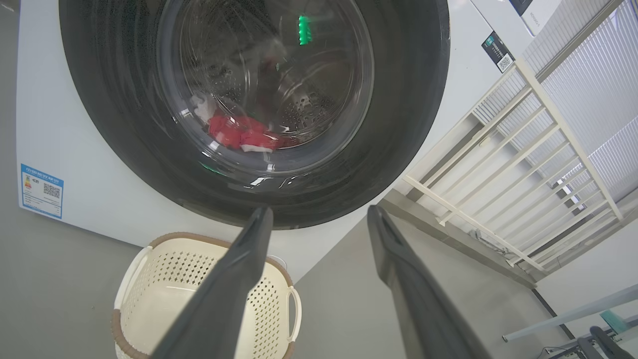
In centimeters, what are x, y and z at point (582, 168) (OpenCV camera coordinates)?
(187.0, -17.4, 162.7)

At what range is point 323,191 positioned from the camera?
424 mm

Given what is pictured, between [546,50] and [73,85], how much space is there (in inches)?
72.28

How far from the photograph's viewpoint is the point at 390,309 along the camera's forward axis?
0.91 meters

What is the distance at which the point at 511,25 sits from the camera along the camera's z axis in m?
0.33

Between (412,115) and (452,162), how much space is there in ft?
5.10

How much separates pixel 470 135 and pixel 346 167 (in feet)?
4.97

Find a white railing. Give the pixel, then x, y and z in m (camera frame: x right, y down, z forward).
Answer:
[537,141], at (1.349, -0.321, 1.447)

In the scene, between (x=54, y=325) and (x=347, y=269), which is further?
(x=347, y=269)

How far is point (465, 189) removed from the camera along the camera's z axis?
1777 mm

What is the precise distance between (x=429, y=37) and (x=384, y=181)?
0.21 meters

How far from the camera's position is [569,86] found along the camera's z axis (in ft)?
4.23

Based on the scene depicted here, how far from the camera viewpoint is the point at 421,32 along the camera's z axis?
29.0cm

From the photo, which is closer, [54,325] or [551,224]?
[54,325]

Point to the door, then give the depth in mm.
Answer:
(125,99), 315 mm

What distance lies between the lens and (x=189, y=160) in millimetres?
386

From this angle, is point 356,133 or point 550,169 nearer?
point 356,133

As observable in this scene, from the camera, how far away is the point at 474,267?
180.8 cm

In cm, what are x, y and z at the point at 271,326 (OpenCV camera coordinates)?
(-10.1, 28.3, 51.0)
